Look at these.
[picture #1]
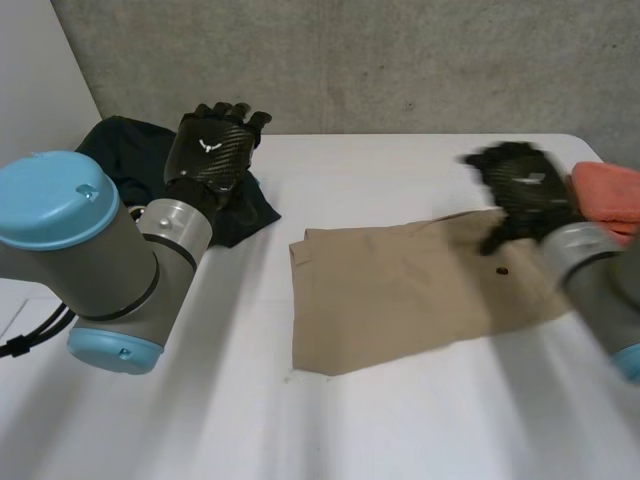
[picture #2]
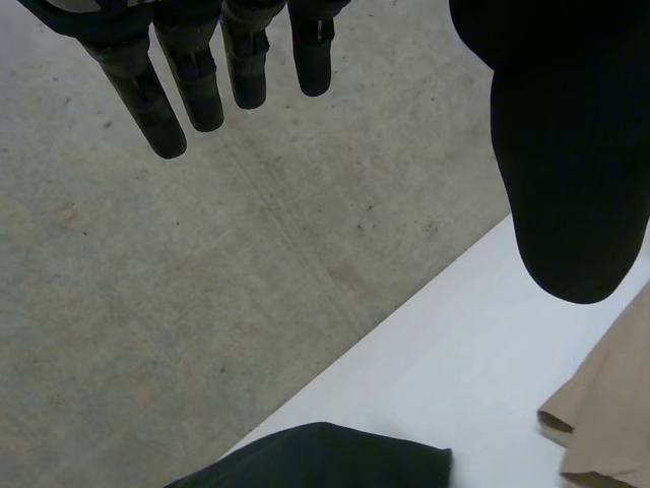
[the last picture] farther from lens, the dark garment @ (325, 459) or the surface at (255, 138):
The surface at (255, 138).
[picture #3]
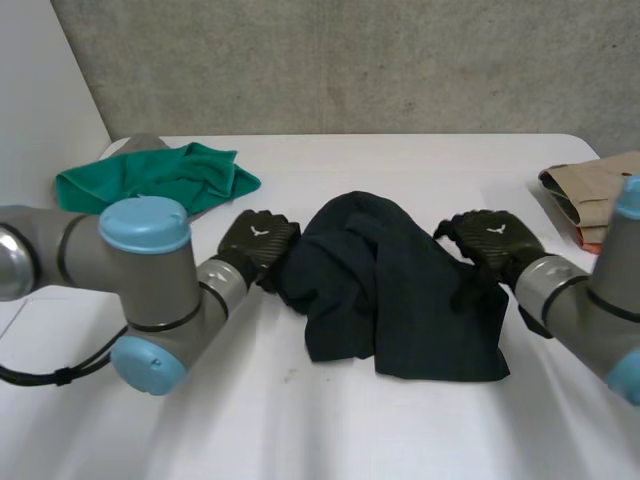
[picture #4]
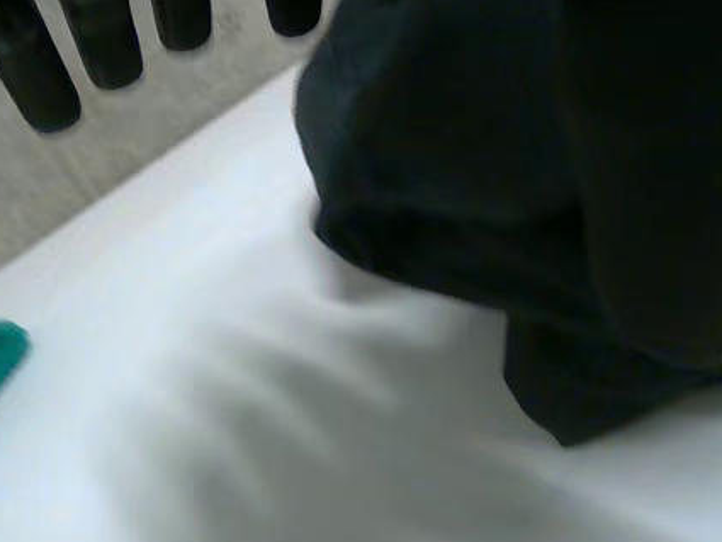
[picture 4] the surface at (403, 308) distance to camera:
0.259 m.
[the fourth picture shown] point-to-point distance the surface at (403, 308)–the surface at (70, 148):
0.451 m.
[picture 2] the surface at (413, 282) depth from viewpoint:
0.696 m.
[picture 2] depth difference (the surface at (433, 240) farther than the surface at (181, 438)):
0.140 m.
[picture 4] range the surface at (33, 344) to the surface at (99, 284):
0.055 m.
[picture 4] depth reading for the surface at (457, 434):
0.203 m.
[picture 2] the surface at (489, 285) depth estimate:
0.538 m.
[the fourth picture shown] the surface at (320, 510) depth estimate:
0.195 m.
